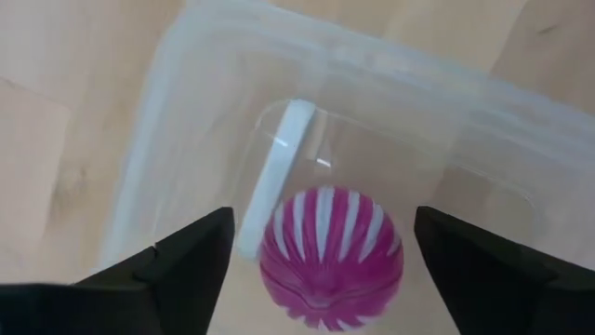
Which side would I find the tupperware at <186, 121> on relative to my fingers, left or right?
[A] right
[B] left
[B] left

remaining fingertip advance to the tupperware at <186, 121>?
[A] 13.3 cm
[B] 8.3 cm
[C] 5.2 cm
[C] 5.2 cm

